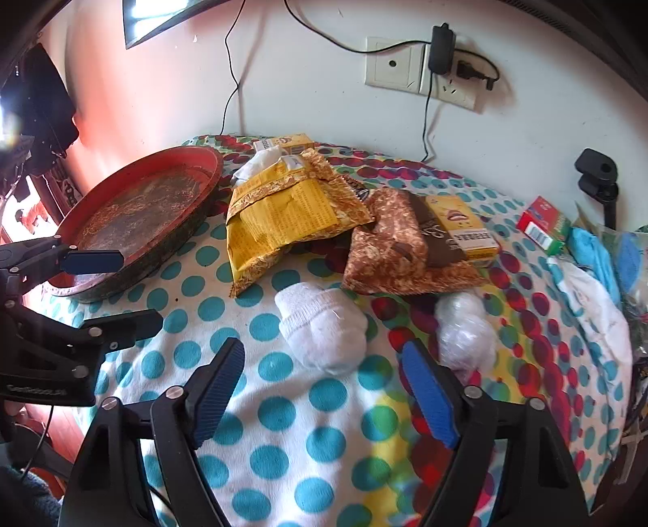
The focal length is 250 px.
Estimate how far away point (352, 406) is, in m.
0.14
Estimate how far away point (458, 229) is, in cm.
21.1
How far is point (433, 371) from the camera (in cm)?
8.3
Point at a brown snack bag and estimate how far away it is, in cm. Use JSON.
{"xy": [401, 243], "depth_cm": 15.6}
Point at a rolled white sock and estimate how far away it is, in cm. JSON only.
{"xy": [320, 328], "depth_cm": 14.3}
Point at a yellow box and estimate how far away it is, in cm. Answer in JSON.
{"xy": [462, 227], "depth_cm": 21.2}
